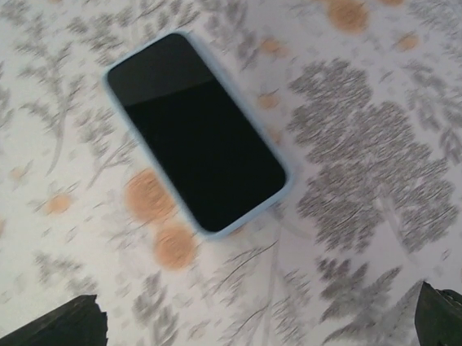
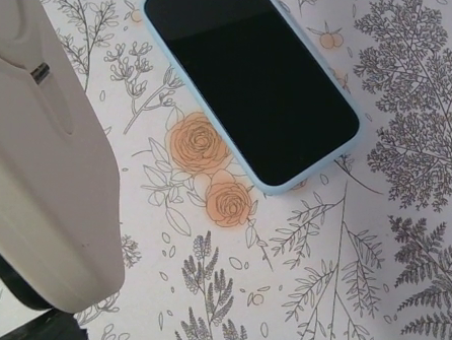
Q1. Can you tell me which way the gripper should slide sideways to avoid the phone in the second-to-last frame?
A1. right

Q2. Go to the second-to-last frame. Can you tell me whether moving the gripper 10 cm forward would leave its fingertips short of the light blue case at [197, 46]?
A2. yes

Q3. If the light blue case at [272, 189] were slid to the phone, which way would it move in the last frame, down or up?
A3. up

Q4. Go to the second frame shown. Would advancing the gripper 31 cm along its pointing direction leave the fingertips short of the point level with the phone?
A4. no

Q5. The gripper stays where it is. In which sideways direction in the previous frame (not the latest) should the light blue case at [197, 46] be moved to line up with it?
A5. right

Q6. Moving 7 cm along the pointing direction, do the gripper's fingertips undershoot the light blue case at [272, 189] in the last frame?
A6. yes

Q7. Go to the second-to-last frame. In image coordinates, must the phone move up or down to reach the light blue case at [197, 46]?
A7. up

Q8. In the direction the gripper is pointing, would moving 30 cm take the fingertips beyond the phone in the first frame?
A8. yes

